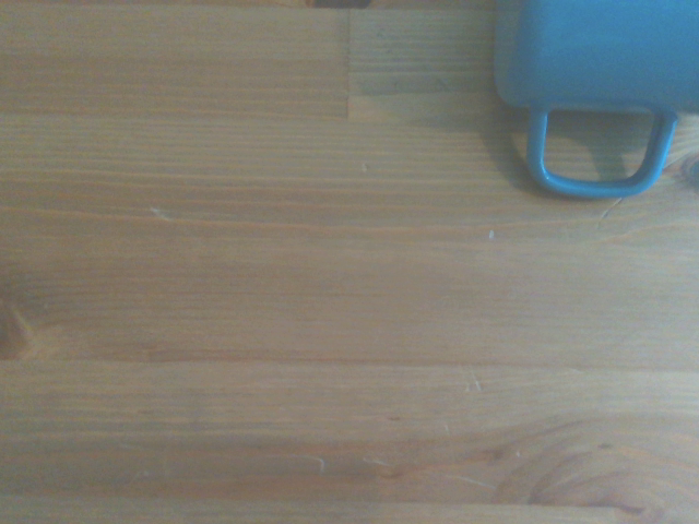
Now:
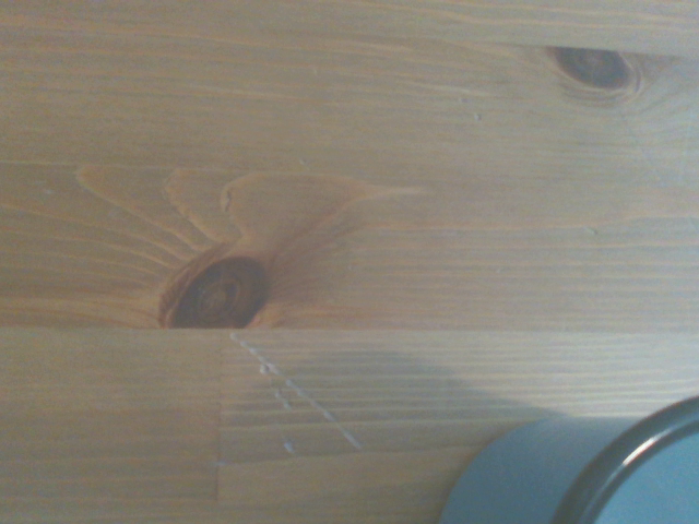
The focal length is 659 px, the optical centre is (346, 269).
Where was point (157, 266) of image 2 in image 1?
out of view
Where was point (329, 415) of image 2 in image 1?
[426, 65]
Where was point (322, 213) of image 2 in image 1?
out of view
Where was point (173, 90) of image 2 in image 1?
out of view
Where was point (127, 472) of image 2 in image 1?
[287, 97]
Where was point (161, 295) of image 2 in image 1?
out of view
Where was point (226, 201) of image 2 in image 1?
out of view
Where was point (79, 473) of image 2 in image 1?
[256, 96]
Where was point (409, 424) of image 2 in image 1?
[484, 72]
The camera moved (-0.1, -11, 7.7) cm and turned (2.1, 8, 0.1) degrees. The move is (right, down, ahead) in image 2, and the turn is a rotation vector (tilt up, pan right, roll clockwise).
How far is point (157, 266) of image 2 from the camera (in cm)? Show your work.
Match in image 1: out of view, so can't triangulate
Estimated depth ≈ 18.5 cm
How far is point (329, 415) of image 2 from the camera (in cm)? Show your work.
Match in image 1: (426, 65)
Lens distortion: small
With the camera's turn undone = (426, 65) rotated by (-2.1, -8, -0.1) degrees = (333, 92)
Shift in y = 92 - 415 = -323 px
Pixels from centre = 92 - 269 = -177 px
Depth = (focal length × move down - pixels from centre × move ahead) / shift = (659 × (-11) - (-177) × 7.7) / (-323) = (-7249 - (-1362.9)) / (-323) = -5886.1 / (-323) = 18.2 cm
